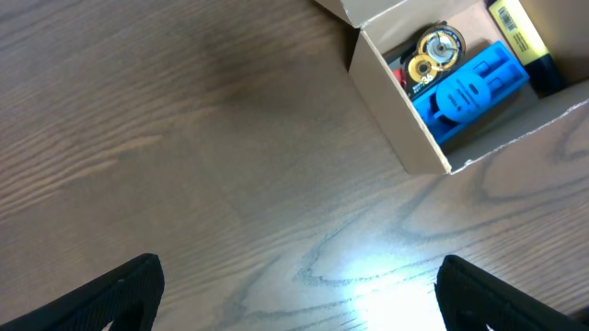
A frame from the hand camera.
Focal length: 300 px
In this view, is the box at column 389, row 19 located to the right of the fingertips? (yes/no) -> Yes
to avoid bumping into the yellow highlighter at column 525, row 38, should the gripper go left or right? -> Left
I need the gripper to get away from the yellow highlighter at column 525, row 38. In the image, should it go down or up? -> Down
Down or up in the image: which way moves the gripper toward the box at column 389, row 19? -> Up
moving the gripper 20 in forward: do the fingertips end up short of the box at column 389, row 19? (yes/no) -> No
